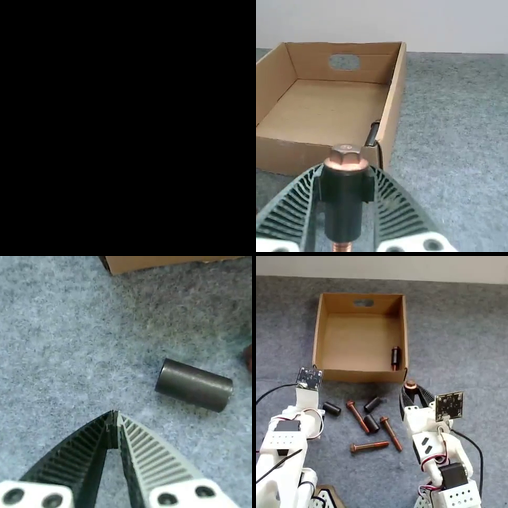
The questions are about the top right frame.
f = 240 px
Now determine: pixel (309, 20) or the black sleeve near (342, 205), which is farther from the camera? Pixel (309, 20)
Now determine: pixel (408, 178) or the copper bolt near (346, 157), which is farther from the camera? Pixel (408, 178)
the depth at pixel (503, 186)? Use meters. 0.23 m
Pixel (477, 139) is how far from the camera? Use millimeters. 272 mm
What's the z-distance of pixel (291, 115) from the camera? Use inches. 13 in
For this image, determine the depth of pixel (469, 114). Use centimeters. 30 cm
